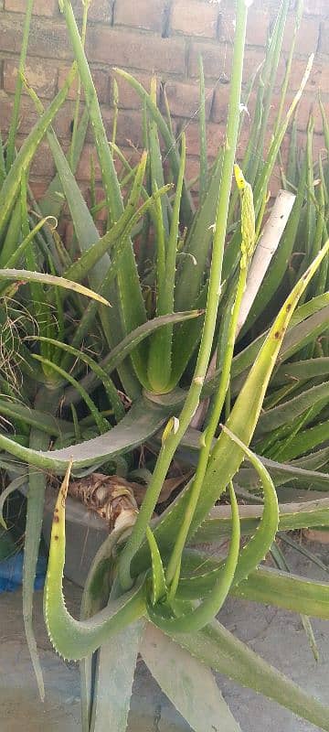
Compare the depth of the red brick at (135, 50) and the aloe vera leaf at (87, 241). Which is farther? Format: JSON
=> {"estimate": "red brick"}
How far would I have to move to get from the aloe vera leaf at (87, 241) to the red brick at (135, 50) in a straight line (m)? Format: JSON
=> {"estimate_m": 0.89}
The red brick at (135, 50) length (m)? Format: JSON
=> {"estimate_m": 0.23}
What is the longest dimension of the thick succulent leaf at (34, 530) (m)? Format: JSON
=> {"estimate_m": 0.45}
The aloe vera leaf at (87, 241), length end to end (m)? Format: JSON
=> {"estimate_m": 0.50}
